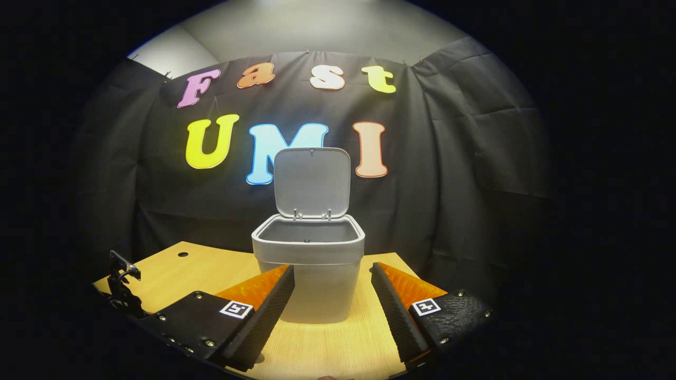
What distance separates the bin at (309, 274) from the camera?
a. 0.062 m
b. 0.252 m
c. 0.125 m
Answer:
b
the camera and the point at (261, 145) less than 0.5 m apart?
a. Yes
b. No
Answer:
b
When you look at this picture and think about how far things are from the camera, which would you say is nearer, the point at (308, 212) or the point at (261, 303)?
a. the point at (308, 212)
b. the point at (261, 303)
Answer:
b
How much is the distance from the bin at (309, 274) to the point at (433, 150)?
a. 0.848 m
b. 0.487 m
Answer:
a
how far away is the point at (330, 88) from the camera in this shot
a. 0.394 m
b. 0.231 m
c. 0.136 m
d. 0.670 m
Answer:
d
